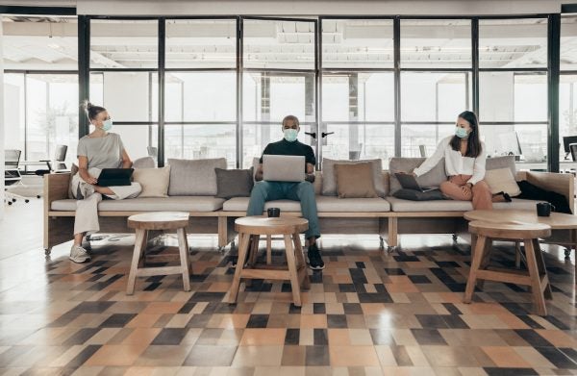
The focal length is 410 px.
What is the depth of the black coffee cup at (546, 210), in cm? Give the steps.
Edges: (536, 209), (554, 209)
Physical size ≈ 12.8 cm
Size in the image = 554 - 536 = 18 px
Distance from the camera = focal length * physical size / size in the image = 410 * 12.8 / 18 = 291.6 cm
